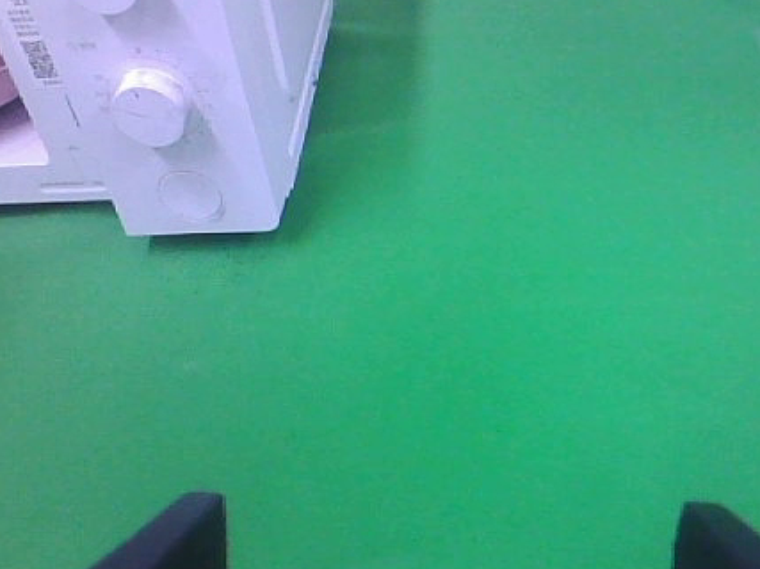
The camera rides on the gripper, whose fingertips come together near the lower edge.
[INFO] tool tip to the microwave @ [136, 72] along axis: 361 mm
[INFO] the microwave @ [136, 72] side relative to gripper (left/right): left
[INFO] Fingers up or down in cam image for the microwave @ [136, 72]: up
